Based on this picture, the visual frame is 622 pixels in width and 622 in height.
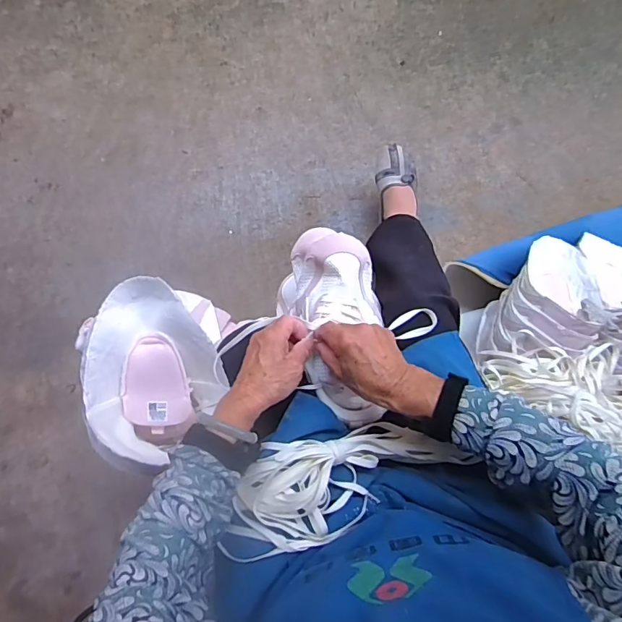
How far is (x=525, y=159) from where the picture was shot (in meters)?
1.083

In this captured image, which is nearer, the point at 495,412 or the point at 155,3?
the point at 495,412

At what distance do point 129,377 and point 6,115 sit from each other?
3.031 feet

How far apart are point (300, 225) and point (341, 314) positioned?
1.659 feet

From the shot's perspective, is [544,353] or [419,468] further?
[544,353]

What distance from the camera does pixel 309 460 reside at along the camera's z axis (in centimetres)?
51.9

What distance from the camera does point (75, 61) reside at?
1153 mm

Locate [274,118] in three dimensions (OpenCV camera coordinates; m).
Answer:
(-0.087, -0.461, 1.104)

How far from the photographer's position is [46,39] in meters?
1.172

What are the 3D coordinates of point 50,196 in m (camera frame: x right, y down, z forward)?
(-0.590, -0.259, 1.043)

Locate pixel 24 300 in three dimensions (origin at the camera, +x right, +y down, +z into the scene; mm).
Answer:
(-607, -22, 976)

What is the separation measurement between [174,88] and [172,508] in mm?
1048

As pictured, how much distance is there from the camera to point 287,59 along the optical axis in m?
1.168

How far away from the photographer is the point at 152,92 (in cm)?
113.7

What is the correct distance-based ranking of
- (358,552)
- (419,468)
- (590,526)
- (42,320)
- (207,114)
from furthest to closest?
(207,114) > (42,320) > (419,468) > (358,552) > (590,526)

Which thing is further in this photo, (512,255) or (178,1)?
(178,1)

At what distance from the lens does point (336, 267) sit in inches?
22.65

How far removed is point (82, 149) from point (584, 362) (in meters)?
1.137

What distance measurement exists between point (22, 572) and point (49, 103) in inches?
40.47

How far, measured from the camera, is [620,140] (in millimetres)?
1098

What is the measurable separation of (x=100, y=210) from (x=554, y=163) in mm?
1051

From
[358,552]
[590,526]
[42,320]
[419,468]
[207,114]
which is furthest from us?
[207,114]

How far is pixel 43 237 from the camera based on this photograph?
1.017 metres
